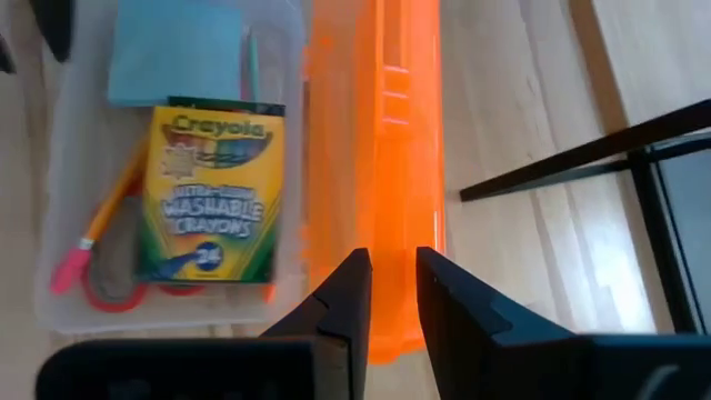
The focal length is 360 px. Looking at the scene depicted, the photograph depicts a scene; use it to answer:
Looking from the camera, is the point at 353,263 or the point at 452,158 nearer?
the point at 353,263

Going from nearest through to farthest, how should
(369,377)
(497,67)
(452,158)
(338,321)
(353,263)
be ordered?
(338,321) → (353,263) → (369,377) → (452,158) → (497,67)

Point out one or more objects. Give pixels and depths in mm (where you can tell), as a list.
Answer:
- light-blue notepad (179, 50): 206 mm
- pencil (101, 227): 216 mm
- yellow-green crayon box (217, 189)

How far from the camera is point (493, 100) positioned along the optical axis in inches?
13.16

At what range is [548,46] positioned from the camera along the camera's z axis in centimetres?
37.0

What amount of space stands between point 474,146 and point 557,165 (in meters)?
0.108

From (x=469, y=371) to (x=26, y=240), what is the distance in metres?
0.255

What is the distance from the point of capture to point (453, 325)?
0.238 ft

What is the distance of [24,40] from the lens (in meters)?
0.220

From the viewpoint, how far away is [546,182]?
334 millimetres

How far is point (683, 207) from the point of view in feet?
1.225

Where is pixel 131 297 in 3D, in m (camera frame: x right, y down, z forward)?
(-0.140, 0.059, 0.218)

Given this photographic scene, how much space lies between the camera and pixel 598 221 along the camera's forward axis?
0.350m

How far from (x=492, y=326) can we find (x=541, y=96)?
355 millimetres

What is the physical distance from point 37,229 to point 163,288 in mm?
78

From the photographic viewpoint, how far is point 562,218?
337 millimetres

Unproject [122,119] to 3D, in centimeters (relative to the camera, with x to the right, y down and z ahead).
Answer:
(-15.4, -5.3, 23.0)

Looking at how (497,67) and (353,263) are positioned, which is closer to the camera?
(353,263)
